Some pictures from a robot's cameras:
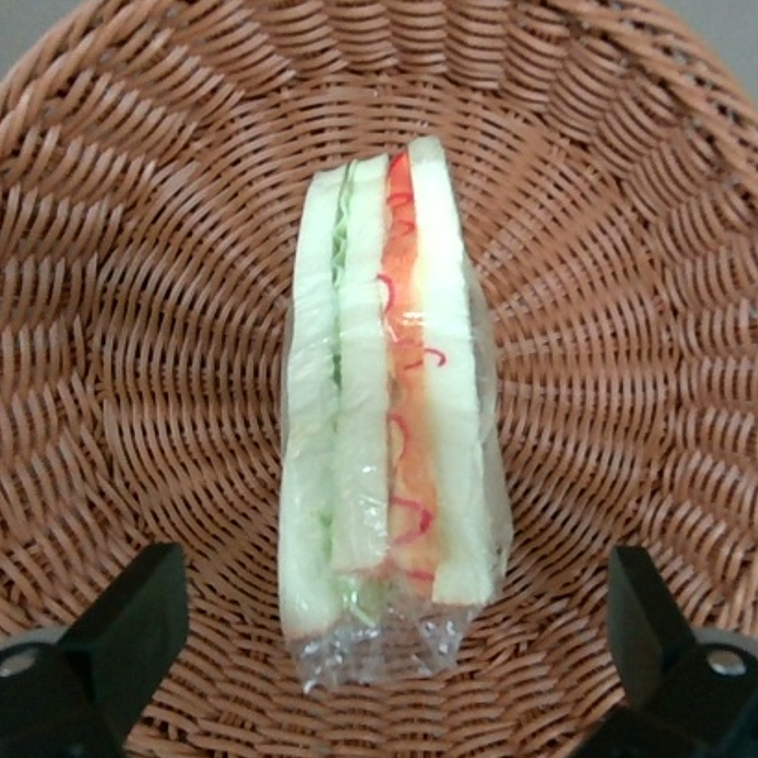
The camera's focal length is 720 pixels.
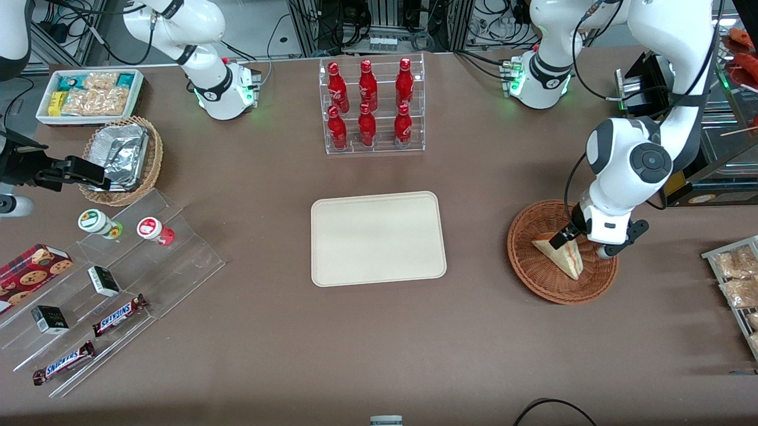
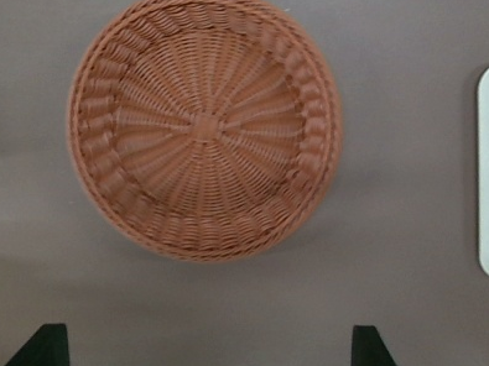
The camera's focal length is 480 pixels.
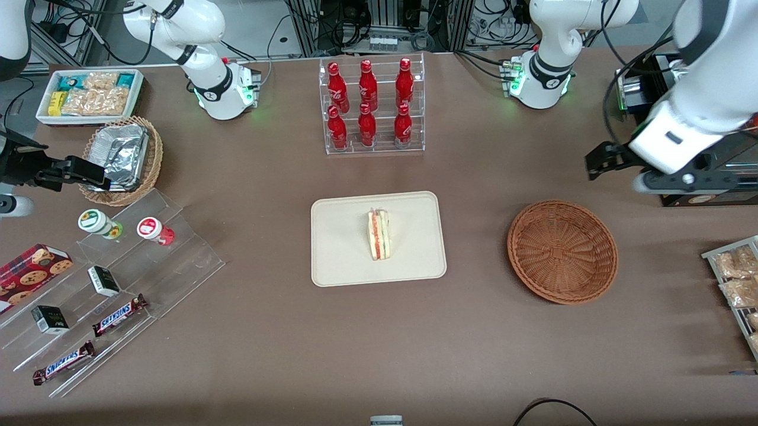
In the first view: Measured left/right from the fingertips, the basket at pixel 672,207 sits 3.4 inches right.
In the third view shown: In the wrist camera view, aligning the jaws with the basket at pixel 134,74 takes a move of 4.5 inches left and 4.1 inches up.
